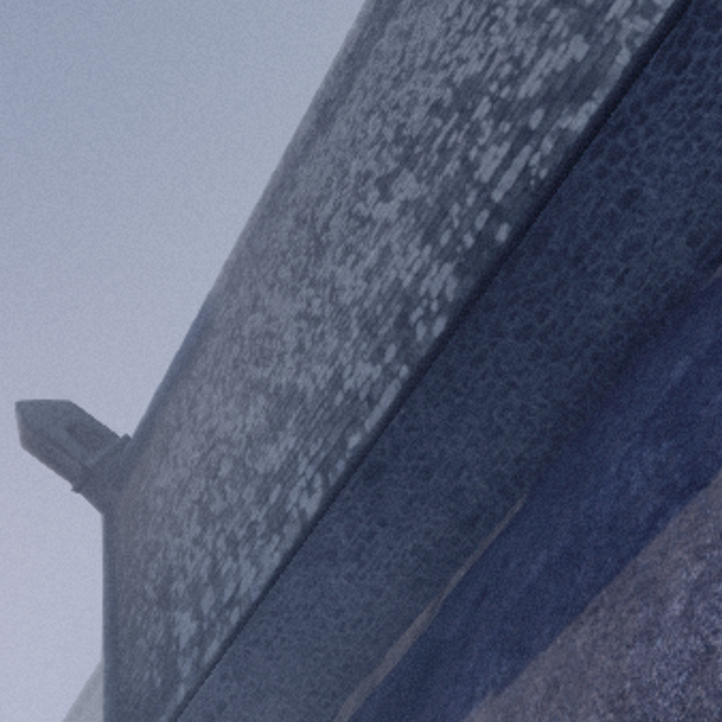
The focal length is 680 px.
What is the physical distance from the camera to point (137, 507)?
22934mm

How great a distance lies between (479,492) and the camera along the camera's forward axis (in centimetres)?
1296

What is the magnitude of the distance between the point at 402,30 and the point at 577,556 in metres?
11.7

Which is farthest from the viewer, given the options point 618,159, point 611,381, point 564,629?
point 611,381

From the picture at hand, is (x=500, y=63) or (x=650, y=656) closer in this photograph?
(x=650, y=656)

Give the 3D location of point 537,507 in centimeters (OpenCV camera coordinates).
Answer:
(293, 231, 1140)

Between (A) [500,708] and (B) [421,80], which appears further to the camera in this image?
(B) [421,80]

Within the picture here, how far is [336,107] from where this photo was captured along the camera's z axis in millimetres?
16808

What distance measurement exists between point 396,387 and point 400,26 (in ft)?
27.7

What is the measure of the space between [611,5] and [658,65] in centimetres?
131

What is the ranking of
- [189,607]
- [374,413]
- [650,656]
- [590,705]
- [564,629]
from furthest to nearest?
[189,607], [374,413], [564,629], [590,705], [650,656]

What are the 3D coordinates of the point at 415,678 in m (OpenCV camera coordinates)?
(1.01, 5.08, 12.28)

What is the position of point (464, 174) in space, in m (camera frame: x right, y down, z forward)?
(1.86, -3.36, 11.70)

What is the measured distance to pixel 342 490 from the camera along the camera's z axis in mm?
14102

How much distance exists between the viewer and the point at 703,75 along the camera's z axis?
8652mm

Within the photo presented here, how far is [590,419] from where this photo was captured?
37.4 ft

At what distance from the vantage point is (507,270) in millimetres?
10965

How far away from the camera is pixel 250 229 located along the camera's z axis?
19.7m

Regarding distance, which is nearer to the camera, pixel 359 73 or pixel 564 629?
pixel 564 629

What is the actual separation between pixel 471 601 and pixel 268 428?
6.58 m

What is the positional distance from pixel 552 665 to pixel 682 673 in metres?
2.42

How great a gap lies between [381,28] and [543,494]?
1130 centimetres

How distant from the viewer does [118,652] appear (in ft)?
72.4
